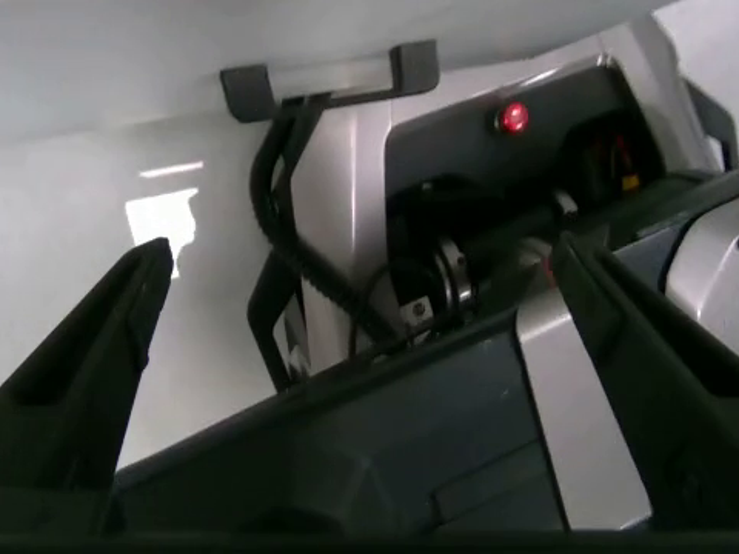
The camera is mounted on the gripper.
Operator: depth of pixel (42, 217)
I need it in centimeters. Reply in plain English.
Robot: Roughly 52 cm from the viewpoint.
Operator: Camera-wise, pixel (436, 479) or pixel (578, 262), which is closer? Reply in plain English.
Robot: Pixel (578, 262) is the nearer one.
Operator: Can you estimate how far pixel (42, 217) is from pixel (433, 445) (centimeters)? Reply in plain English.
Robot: 51 cm
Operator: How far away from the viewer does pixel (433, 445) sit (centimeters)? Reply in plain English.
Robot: 22 cm.
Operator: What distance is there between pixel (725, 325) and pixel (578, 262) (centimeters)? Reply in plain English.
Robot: Around 21 cm, point to point.
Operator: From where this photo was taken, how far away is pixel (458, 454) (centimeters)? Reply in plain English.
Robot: It's about 23 cm away.
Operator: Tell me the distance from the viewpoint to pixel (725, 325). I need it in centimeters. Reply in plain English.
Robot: Depth: 27 cm.
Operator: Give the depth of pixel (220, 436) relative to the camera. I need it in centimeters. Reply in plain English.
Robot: The camera is 20 cm from pixel (220, 436).
